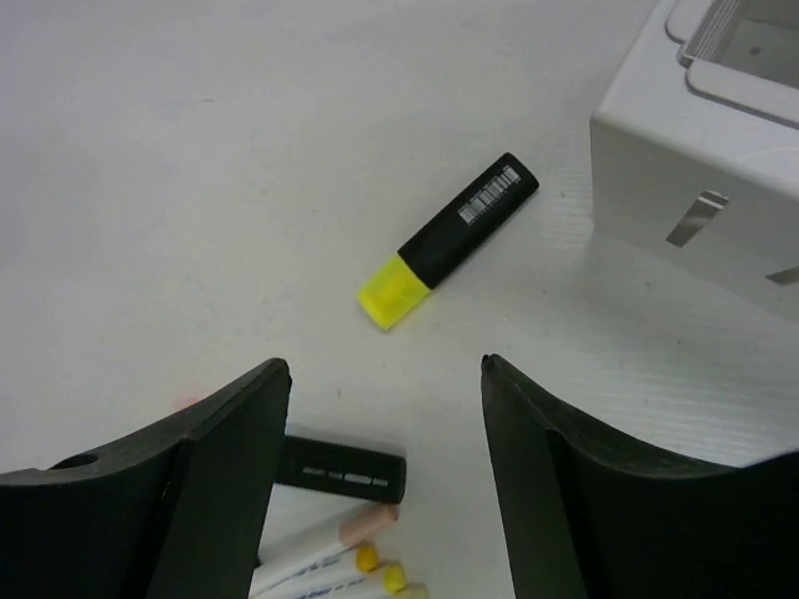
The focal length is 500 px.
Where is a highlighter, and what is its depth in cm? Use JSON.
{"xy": [467, 221], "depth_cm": 23.4}
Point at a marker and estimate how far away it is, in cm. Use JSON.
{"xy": [326, 542], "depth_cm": 26.4}
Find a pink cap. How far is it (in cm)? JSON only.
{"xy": [358, 529], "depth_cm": 25.7}
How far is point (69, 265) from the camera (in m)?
0.360
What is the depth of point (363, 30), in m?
0.280
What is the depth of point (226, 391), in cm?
11.4
